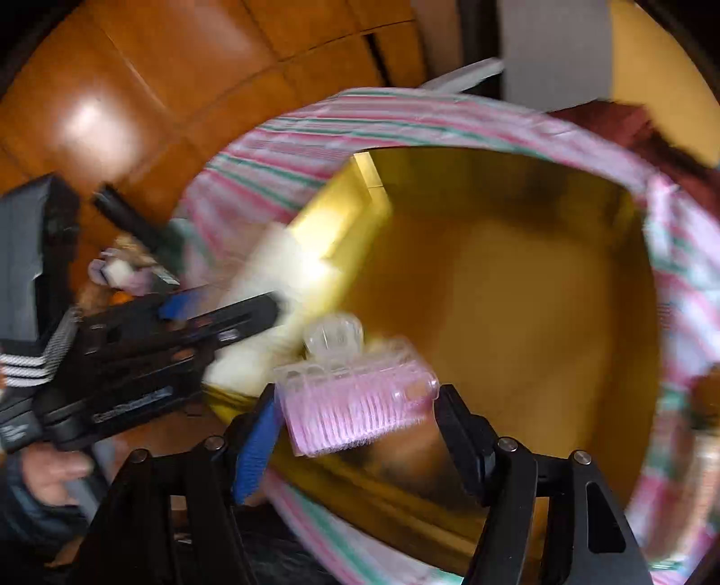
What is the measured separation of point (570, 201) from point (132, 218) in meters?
0.71

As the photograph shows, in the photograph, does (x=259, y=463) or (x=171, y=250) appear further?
(x=171, y=250)

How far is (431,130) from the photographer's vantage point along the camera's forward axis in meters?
0.32

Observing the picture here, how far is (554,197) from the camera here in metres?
0.18

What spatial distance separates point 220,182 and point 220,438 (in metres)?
0.61

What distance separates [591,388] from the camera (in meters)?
0.12

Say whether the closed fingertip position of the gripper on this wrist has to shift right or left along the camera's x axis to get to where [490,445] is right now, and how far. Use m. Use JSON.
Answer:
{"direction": "right", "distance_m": 0.040}

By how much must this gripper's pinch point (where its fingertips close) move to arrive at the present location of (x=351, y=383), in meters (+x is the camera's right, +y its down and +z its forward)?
(-0.004, -0.008, -0.017)

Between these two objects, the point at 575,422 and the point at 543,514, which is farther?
the point at 575,422

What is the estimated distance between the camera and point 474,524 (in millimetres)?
115

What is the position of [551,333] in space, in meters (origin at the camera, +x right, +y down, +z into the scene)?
(0.128, 0.012, 0.151)

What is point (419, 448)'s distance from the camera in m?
0.15

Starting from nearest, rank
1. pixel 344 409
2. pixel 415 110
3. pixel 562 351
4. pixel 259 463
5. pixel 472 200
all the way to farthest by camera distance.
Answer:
pixel 259 463, pixel 344 409, pixel 562 351, pixel 472 200, pixel 415 110

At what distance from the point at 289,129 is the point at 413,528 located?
724 mm

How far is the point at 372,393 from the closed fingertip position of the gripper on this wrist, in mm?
20

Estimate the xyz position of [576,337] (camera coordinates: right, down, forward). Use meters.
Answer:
(0.145, 0.015, 0.142)

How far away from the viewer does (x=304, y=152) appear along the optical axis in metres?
0.42

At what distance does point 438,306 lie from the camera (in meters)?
0.19

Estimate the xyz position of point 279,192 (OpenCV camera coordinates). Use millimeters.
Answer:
(-117, -182, 370)

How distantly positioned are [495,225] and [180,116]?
2.707 feet

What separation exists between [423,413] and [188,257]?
433mm

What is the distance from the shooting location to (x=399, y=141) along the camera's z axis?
0.33 m

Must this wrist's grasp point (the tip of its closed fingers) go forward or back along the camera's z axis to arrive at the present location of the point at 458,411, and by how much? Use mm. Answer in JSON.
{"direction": "back", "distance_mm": 37}

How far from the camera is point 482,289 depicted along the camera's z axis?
0.18 m

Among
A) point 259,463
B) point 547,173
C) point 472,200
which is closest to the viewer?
point 259,463

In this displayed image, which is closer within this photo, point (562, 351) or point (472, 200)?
point (562, 351)

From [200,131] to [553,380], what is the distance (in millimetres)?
914
